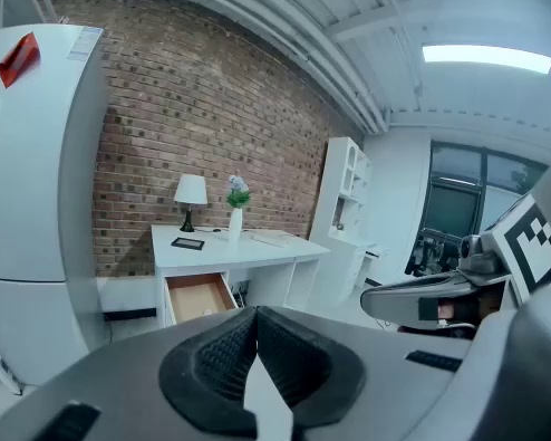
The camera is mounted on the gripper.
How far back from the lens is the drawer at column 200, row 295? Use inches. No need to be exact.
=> about 29 inches
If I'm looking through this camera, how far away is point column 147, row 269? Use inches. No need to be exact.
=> about 37 inches
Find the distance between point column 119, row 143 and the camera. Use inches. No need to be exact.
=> about 27 inches
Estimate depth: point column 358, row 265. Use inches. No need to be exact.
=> about 75 inches
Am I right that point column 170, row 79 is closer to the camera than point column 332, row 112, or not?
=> yep
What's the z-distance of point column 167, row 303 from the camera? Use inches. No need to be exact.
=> about 22 inches
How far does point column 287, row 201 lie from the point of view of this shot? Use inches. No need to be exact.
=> about 69 inches
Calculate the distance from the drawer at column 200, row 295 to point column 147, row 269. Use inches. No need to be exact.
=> about 22 inches
